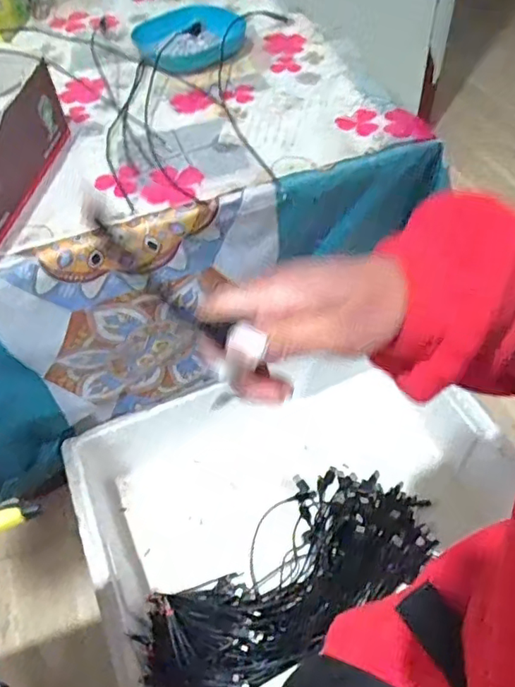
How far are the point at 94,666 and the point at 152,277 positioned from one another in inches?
23.03

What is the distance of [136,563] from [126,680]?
0.763 ft

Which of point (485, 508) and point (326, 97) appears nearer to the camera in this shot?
point (326, 97)

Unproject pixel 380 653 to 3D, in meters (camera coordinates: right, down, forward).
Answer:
(0.085, 0.213, 0.382)

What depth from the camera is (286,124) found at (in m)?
0.64

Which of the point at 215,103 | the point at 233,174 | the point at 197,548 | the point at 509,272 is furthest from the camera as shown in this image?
the point at 197,548

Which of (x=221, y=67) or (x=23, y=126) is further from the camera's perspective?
(x=221, y=67)

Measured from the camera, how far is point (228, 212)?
57.4 cm

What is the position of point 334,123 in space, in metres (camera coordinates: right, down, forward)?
(0.088, -0.251, 0.637)

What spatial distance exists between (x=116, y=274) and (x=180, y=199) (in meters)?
0.10

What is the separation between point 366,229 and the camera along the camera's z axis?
2.145 feet

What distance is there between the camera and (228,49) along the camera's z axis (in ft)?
2.31

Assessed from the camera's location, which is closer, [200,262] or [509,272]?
[509,272]

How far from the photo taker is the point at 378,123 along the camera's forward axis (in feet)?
2.04

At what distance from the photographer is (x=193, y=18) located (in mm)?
743

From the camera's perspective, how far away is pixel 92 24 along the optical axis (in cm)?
80.6

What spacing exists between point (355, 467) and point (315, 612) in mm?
247

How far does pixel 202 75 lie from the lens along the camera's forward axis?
690mm

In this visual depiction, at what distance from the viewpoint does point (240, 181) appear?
57.6 centimetres

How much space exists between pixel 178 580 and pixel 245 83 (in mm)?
695

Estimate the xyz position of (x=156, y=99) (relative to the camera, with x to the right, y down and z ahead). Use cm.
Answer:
(-12.5, -30.1, 68.7)

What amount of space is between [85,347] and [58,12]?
556 millimetres

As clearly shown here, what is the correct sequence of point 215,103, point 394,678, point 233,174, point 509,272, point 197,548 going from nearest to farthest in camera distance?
point 509,272
point 394,678
point 233,174
point 215,103
point 197,548
